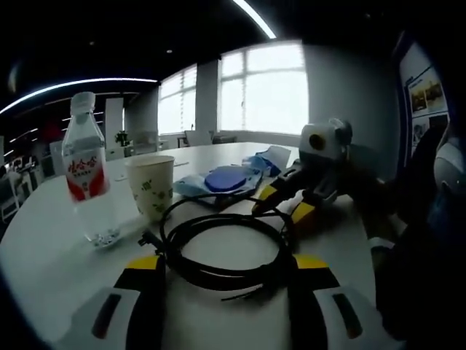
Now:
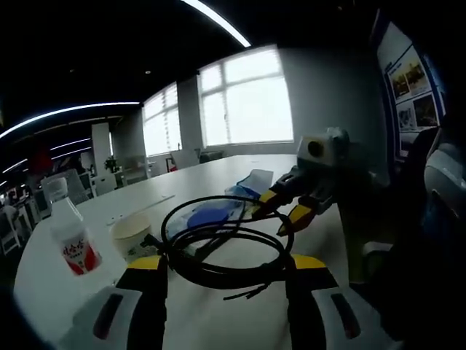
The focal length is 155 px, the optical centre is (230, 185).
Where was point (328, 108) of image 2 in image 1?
[346, 109]
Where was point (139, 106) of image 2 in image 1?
[156, 85]
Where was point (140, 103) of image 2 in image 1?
[157, 81]
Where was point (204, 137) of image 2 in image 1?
[219, 121]
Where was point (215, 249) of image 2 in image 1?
[234, 205]
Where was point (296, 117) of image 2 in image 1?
[313, 113]
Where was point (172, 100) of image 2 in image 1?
[191, 82]
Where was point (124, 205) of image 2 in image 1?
hidden
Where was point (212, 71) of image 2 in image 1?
[235, 58]
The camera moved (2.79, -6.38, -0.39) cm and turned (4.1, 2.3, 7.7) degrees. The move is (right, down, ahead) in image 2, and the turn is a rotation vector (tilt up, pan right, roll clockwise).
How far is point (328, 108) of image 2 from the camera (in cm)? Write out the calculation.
Same point in image 1: (346, 109)
Lens distortion: too large to triangulate
Depth by eye ~ 168.7 cm
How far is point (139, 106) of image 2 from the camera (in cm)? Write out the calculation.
Same point in image 1: (156, 85)
Lens distortion: too large to triangulate
Depth by eye ~ 417.5 cm
